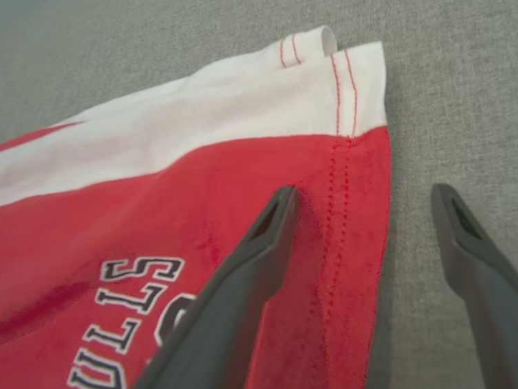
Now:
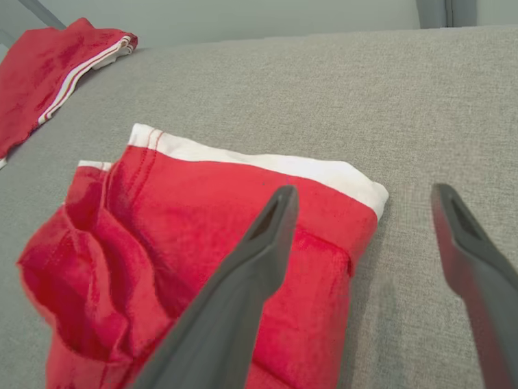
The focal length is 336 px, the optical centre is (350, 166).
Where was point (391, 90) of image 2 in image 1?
out of view
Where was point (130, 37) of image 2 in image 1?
out of view
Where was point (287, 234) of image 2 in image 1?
on the gripper
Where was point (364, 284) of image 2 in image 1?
hidden
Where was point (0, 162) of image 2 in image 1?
out of view
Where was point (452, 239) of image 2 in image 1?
on the gripper
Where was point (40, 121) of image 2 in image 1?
out of view
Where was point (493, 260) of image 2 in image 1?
on the gripper
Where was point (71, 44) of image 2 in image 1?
out of view
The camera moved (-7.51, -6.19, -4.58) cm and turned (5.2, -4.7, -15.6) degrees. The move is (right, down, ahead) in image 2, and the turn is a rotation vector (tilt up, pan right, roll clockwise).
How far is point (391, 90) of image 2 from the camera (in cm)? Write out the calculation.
Same point in image 1: out of view, so can't triangulate
Depth ≈ 26.5 cm
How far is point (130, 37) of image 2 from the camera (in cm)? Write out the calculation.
Same point in image 1: out of view, so can't triangulate
Depth ≈ 45.8 cm
